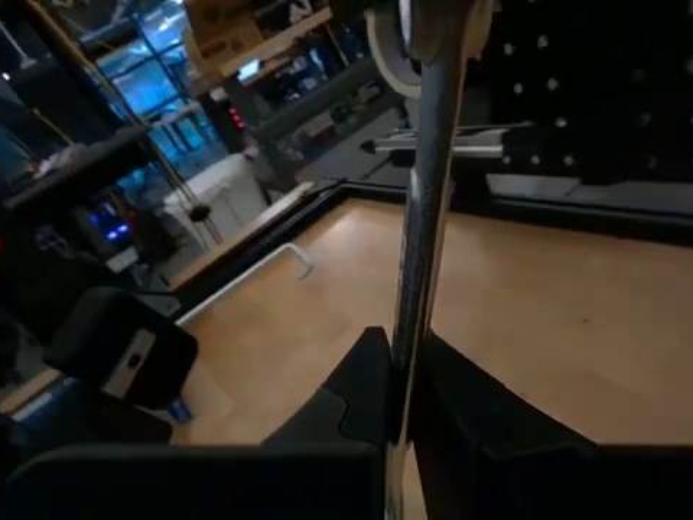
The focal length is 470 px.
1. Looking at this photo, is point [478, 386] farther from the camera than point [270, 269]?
no
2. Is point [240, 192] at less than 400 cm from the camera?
yes
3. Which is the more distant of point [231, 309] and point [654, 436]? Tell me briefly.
That would be point [231, 309].
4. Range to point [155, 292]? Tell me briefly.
62.9 cm from the camera.
